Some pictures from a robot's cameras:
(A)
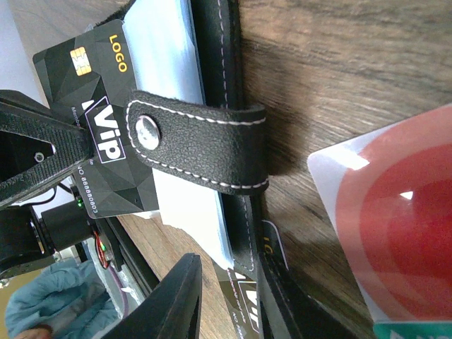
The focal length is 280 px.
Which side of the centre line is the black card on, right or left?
Left.

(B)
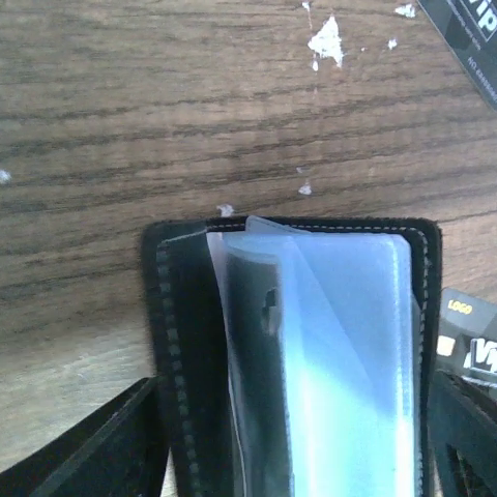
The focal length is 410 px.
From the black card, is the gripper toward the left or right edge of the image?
Left.

